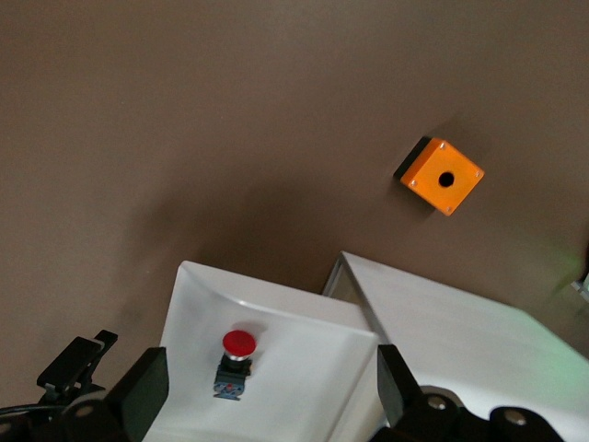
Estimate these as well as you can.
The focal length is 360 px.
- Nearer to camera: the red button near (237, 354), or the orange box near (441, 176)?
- The red button
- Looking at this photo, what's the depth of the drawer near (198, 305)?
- About 40.5cm
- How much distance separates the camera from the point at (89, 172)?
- About 49.9cm
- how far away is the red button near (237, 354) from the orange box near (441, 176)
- About 34.5cm
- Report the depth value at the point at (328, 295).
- About 56.3cm
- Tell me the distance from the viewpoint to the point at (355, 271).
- About 49.5cm
